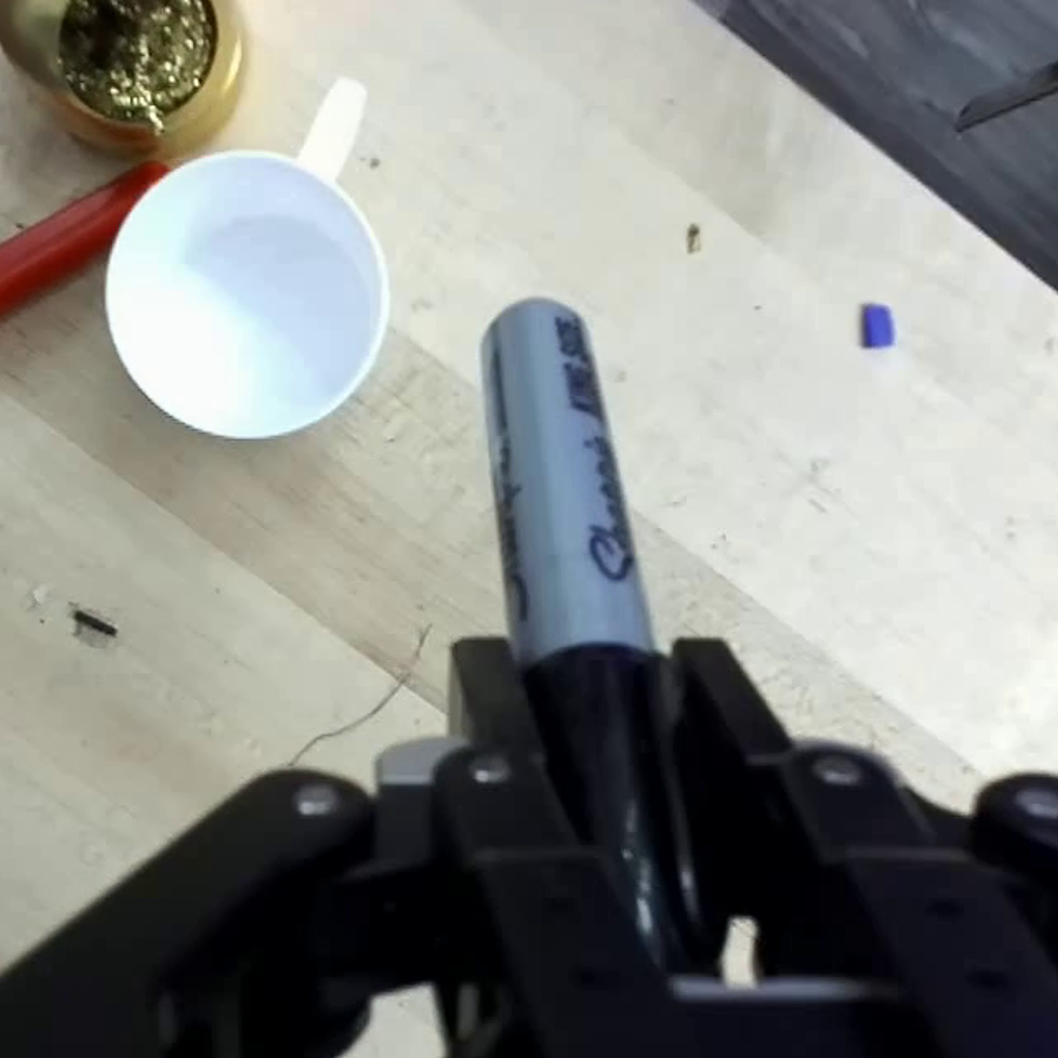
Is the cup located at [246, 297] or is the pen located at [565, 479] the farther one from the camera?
the cup
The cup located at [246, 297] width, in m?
0.073 m
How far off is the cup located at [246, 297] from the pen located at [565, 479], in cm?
16.7 cm
